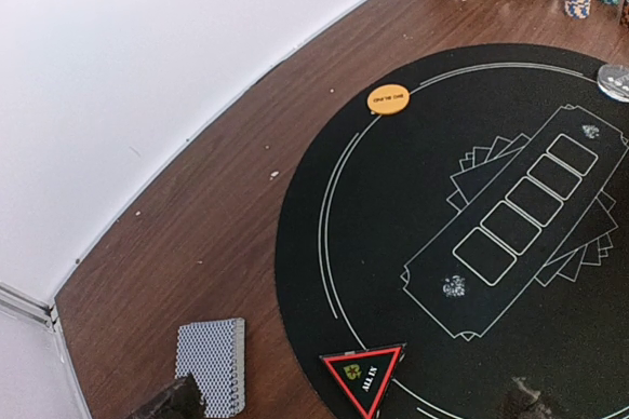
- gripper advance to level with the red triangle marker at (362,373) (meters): 0.122
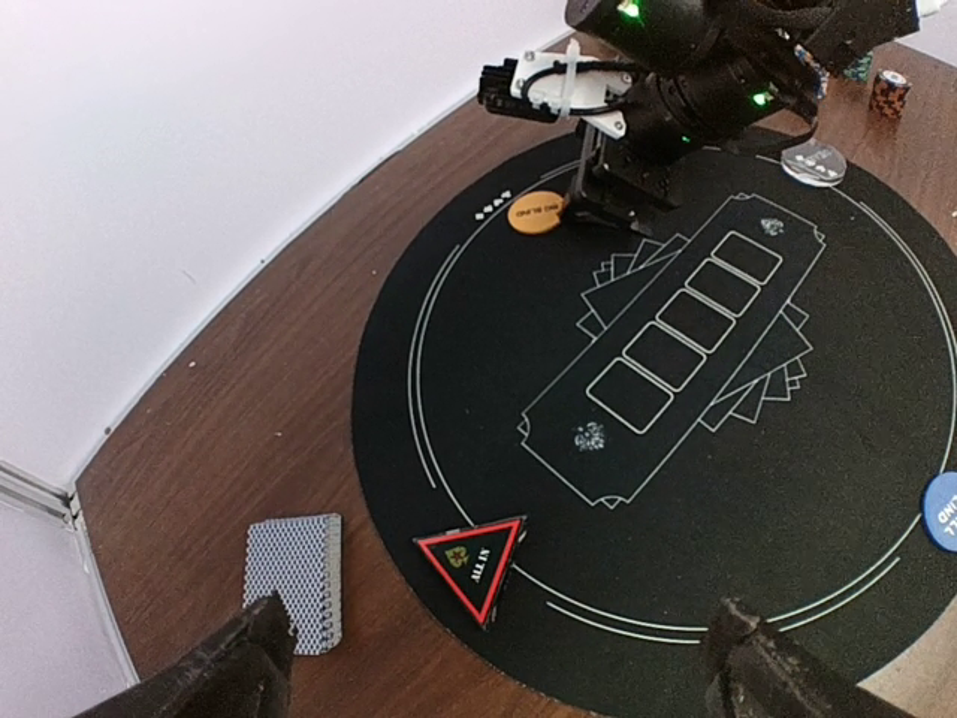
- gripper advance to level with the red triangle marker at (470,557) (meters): 0.140
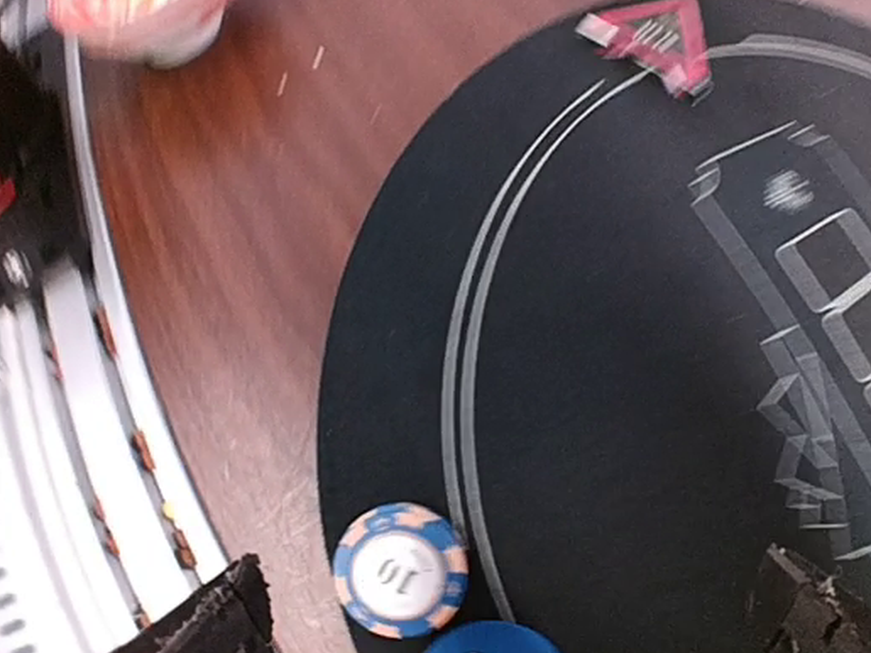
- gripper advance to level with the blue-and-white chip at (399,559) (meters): 0.051
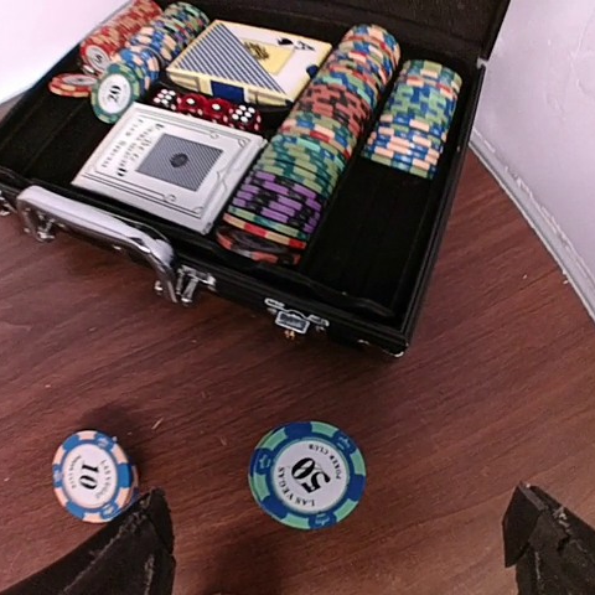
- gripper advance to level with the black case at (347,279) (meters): 0.122
